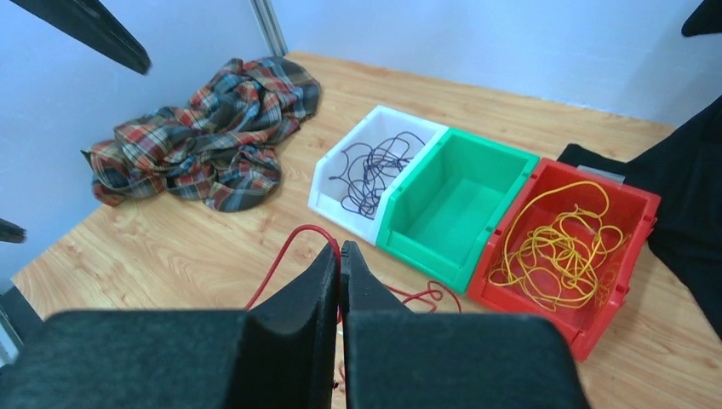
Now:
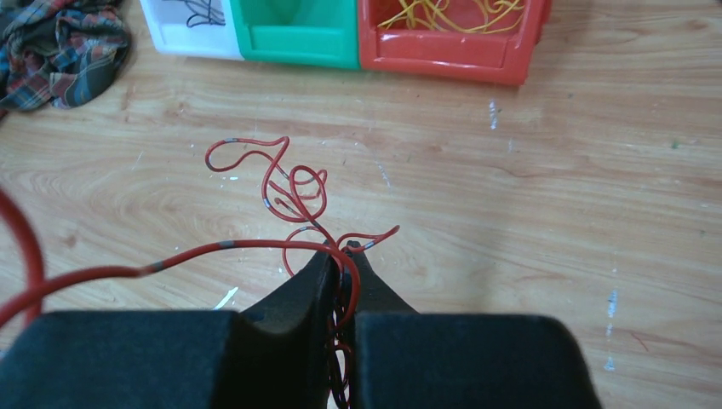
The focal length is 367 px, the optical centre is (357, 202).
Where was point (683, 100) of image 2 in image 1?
out of view
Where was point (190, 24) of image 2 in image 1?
[344, 205]
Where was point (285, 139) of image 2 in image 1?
hidden
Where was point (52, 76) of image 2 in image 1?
[215, 184]
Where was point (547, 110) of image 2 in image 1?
[593, 382]
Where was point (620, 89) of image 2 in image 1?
[650, 389]
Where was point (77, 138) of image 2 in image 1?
[215, 238]
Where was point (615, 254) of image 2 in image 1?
out of view
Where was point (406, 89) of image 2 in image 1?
hidden
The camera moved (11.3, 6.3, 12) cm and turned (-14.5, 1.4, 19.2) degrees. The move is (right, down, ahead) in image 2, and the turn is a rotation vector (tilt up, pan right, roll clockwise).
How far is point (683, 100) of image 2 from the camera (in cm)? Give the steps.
In image 1: out of view, so can't triangulate
Estimated depth ~ 22.4 cm
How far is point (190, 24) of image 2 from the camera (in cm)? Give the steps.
In image 1: (344, 205)
Lens distortion: small
Corrected for the turn = (344, 205) rotated by (14.5, -1.4, -19.2) degrees = (321, 118)
Disparity in x = 321 - 190 = 131 px
Pixels from centre = 321 - 357 = -36 px
Depth = (focal length * move right - pixels from centre * move ahead) / disparity = (367 * 11.3 - (-36) * 12) / 131 = (4147.1 - (-432)) / 131 = 4579.1 / 131 = 35.0 cm
